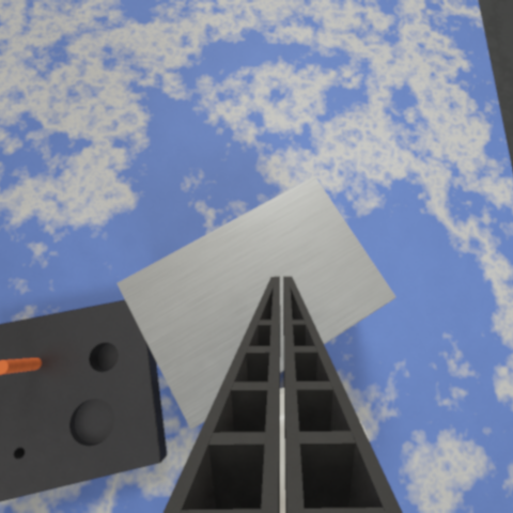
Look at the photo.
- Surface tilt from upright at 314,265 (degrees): 90°
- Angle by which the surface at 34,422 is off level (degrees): 0°
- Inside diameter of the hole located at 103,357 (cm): 1.7 cm
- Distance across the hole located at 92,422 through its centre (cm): 2.5 cm
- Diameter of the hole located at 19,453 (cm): 0.6 cm
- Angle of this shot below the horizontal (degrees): 76°
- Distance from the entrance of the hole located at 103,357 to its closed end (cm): 1.1 cm
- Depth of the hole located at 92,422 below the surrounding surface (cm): 0.5 cm
